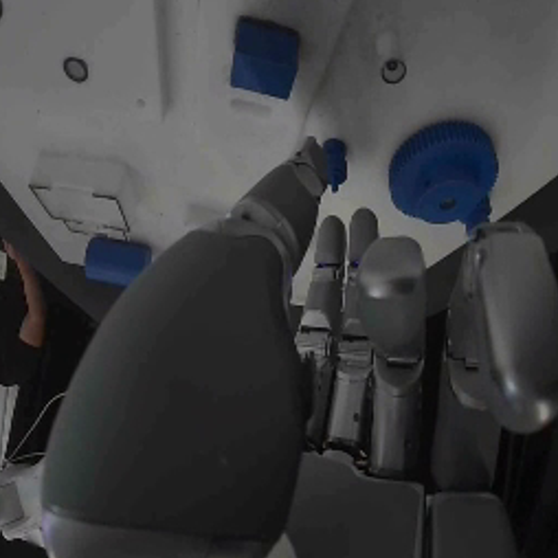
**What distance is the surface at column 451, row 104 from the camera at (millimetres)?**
Somewhere near 111 millimetres.

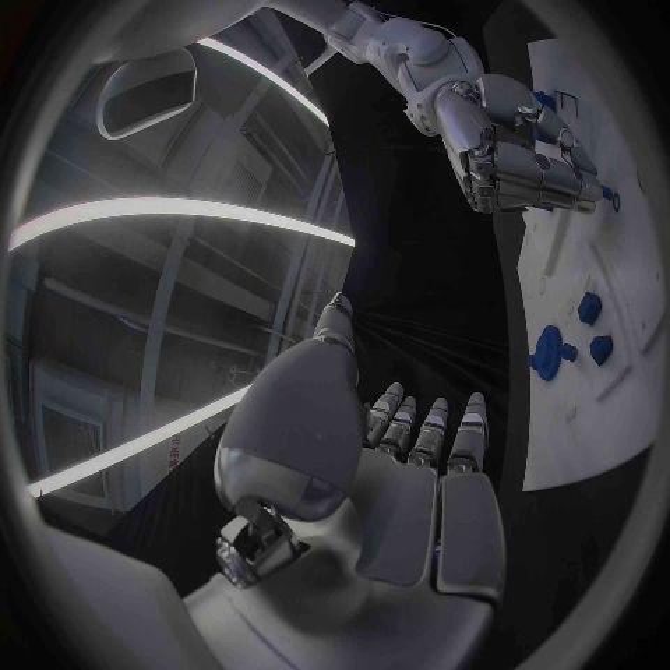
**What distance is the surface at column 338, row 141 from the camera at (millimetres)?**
Somewhere near 1299 millimetres.

